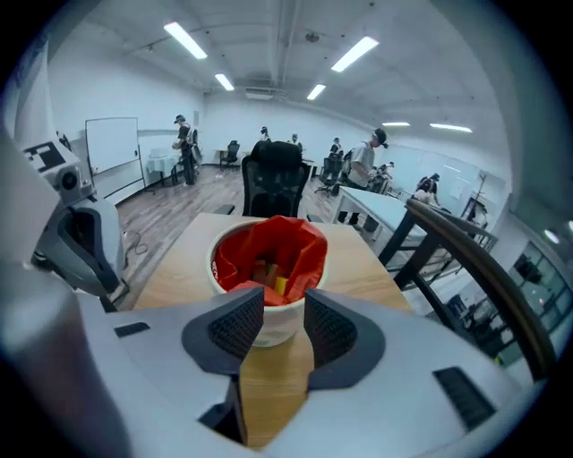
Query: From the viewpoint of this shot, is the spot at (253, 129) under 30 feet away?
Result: Yes
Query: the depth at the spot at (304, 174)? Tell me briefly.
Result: Maybe 3.3 feet.
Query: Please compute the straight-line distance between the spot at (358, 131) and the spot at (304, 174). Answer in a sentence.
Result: I get 17.8 feet.
